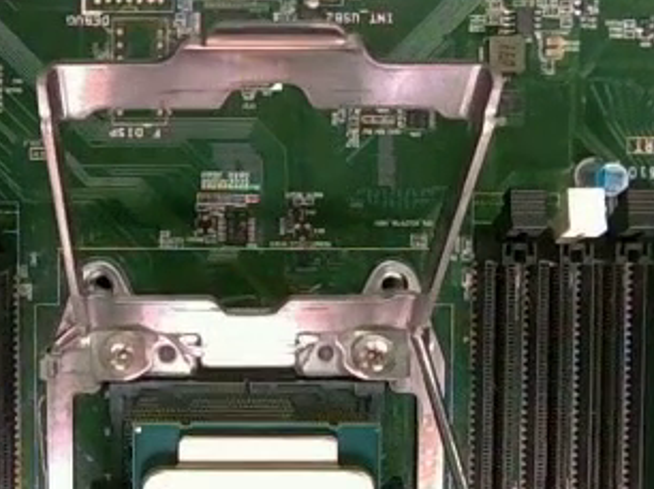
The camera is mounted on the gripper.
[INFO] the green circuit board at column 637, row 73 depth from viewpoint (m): 0.17
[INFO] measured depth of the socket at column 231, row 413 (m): 0.16
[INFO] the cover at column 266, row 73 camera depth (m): 0.16
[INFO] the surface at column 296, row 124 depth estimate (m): 0.16
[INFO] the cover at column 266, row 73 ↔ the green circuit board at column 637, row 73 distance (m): 0.07
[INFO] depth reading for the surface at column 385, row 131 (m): 0.16
